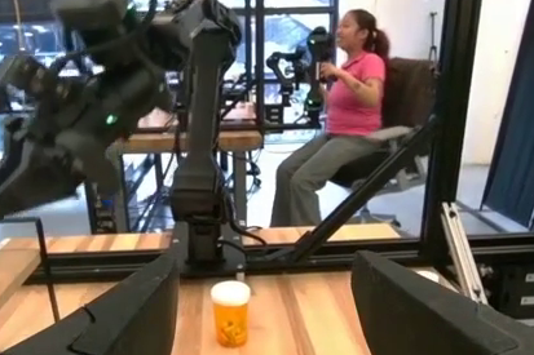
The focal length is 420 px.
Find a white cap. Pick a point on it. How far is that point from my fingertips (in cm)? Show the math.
Where the fingertips would meet: pixel (264, 272), depth ≈ 11.0 cm
White cap: pixel (230, 292), depth ≈ 48.9 cm
Ahead = object depth − fingertip depth = 48.9 − 11.0 = 37.9 cm
Right of the fingertips ≈ -0.4 cm
Down from the fingertips ≈ 9.0 cm
Distance = √(ahead² + right² + down²) = √(37.9² + (-0.4)² + 9.0²) = 39.0 cm
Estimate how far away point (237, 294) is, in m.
0.486
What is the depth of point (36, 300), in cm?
60.6
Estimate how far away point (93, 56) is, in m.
0.360
